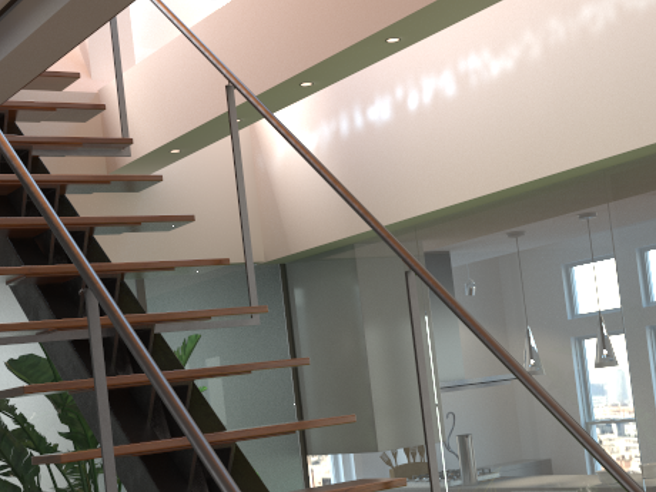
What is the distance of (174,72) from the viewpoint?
5.37 meters

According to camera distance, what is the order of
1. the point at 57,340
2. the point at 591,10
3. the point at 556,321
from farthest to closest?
the point at 556,321 > the point at 591,10 > the point at 57,340

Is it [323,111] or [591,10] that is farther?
[323,111]

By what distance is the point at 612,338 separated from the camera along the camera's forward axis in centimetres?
449

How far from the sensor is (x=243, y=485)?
3131 millimetres

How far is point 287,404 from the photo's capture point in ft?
21.0

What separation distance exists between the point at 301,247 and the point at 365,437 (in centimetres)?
95

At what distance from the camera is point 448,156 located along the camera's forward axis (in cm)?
505

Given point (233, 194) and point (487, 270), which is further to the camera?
point (233, 194)

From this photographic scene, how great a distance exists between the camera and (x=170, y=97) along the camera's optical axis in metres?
5.41

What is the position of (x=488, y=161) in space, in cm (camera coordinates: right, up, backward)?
(61, 32, -483)

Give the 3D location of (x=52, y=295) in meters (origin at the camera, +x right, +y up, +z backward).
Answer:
(-0.77, -0.14, -3.68)

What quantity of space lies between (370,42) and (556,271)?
46.5 inches

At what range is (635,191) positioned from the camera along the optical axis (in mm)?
4365

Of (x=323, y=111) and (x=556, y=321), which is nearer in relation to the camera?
(x=556, y=321)

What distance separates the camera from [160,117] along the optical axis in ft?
18.1

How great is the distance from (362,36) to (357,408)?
2315 millimetres

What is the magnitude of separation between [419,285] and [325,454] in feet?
3.91

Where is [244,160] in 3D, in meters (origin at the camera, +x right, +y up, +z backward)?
(-0.41, 0.42, -6.40)

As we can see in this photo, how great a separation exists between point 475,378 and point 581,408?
640 mm

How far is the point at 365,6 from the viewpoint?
4.14 m

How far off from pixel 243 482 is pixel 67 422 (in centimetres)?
150

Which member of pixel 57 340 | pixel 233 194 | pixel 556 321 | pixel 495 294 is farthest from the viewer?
pixel 233 194
